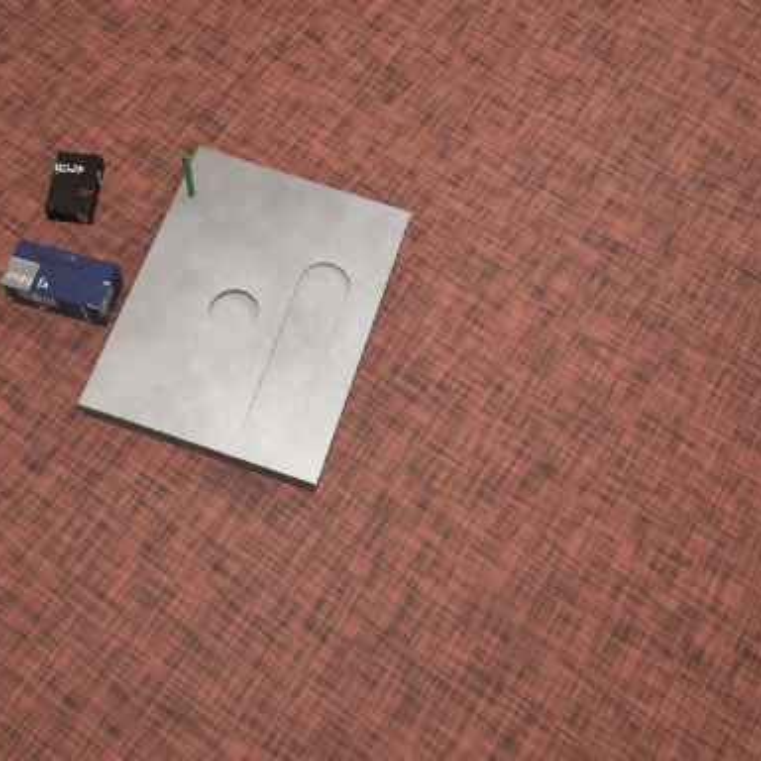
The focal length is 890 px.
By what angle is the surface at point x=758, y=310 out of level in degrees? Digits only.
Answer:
0
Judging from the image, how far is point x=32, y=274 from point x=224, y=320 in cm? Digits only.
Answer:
13.5
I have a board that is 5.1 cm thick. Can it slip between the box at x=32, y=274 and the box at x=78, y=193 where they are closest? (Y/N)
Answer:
N.
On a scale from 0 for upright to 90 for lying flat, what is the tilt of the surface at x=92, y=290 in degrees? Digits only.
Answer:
89
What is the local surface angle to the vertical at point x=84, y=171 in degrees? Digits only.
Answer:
90
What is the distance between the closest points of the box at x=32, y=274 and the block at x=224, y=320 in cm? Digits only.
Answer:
1.1
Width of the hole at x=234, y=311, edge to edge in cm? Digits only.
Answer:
3.5
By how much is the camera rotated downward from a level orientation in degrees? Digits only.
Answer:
68
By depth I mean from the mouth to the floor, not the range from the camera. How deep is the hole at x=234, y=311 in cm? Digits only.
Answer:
0.7
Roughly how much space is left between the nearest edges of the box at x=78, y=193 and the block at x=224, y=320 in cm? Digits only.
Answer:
5.4
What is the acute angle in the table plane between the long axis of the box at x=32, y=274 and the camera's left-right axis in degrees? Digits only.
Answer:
14
